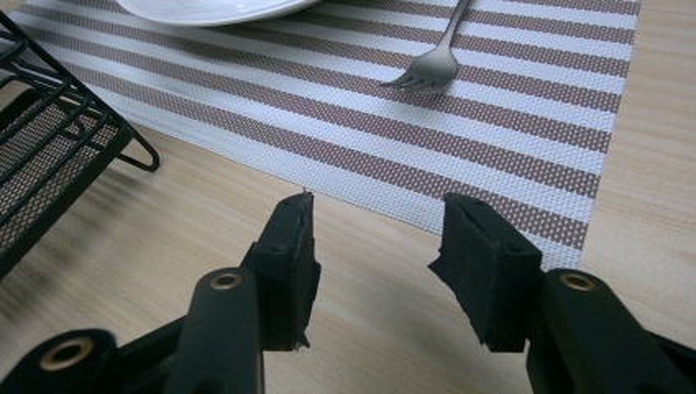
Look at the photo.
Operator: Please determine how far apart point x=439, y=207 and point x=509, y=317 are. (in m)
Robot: I'd say 0.075 m.
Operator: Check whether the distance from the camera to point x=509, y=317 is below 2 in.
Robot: No
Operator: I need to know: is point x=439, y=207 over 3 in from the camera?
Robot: Yes
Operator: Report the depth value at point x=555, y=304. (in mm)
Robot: Depth: 62 mm.
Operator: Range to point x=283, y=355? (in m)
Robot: Looks like 0.127 m.
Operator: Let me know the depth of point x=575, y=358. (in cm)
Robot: Roughly 5.2 cm.
